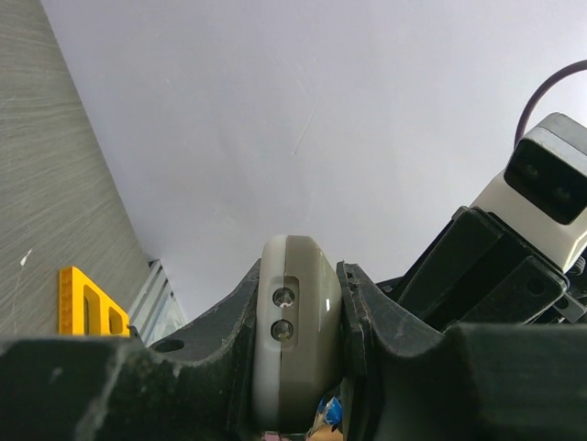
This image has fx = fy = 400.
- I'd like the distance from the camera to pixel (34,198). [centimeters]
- 45.1 cm.
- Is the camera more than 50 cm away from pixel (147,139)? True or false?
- True.
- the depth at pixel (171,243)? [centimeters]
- 76.1 cm.
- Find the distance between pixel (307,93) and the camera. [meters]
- 0.704 m.
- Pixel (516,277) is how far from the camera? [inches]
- 7.3 in.
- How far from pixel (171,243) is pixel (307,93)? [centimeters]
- 37.4 cm.
